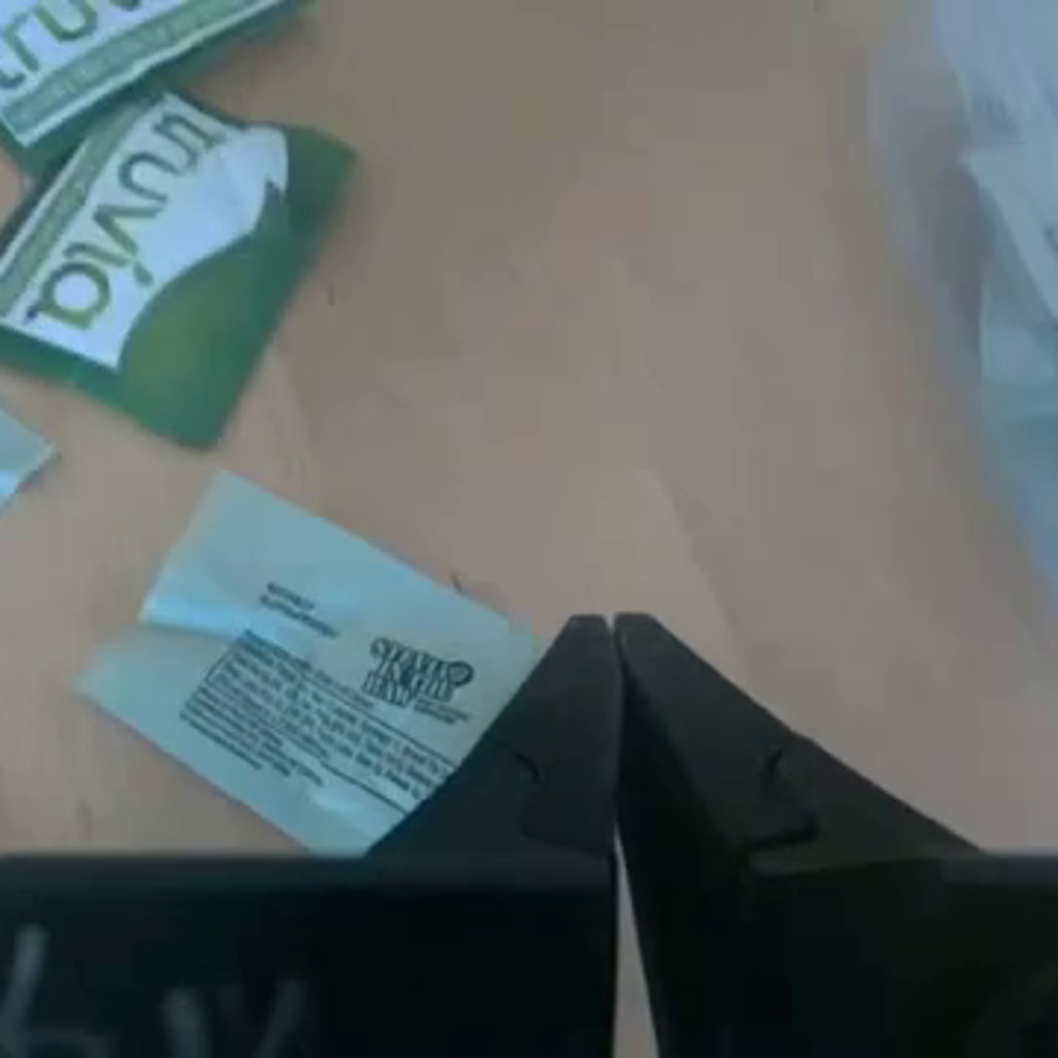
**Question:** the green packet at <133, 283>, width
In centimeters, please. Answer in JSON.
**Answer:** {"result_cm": 3.9}

